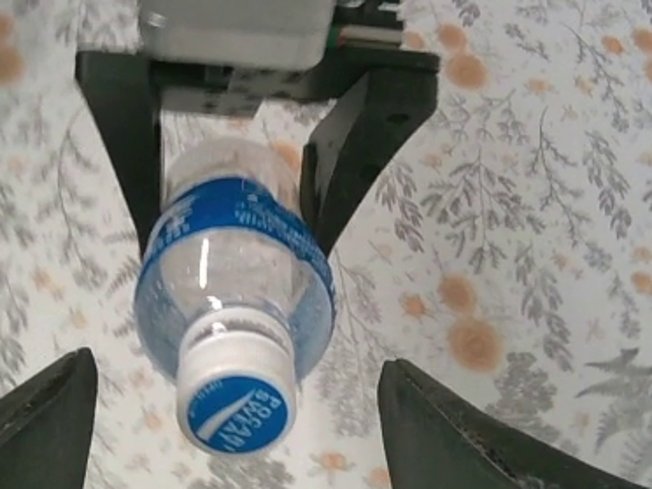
* **depth of the cap seen at (239, 396):** 0.161 metres
* **depth of the spot at pixel (647, 284):** 0.590 metres
* **depth of the spot at pixel (20, 361):** 0.442 metres
* **depth of the spot at pixel (223, 193):** 0.218 metres
* **depth of the spot at pixel (95, 486):** 0.419 metres
* **depth of the spot at pixel (165, 228):** 0.215 metres
* **the spot at pixel (269, 11) z-depth:** 0.148 metres
